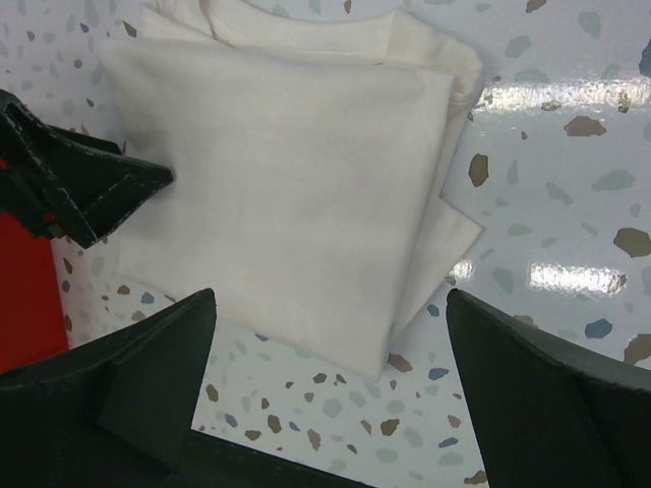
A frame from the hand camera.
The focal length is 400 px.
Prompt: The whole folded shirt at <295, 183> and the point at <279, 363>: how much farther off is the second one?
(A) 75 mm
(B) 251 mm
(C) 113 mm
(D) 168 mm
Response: A

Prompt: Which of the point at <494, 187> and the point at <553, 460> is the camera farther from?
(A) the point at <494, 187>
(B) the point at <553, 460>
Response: A

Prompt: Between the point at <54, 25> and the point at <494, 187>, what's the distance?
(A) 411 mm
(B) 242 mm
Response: A

